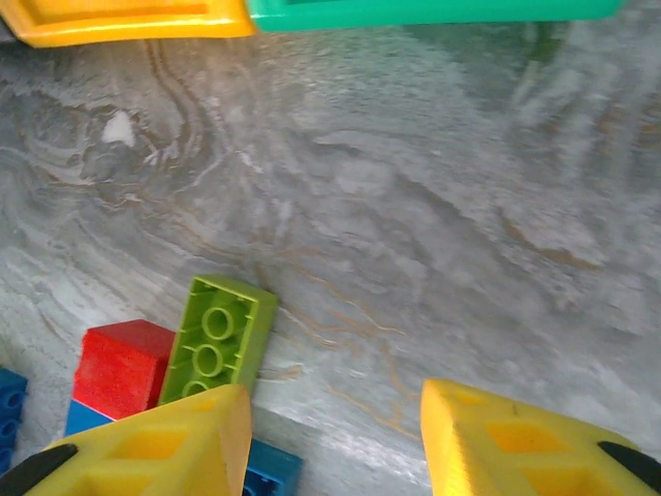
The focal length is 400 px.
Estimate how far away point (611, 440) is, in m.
0.063
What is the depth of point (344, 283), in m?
0.170
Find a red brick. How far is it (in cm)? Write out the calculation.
Location: (119, 367)
Edges: (108, 415), (133, 320)
Size in pixels = sqrt((133 - 108)^2 + (415 - 320)^2) = 98 px
Actual size: about 4.2 cm
Distance from the camera = focal length * actual size / size in pixels = 400 * 4.2 / 98 = 17.1 cm
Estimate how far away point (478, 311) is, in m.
0.153
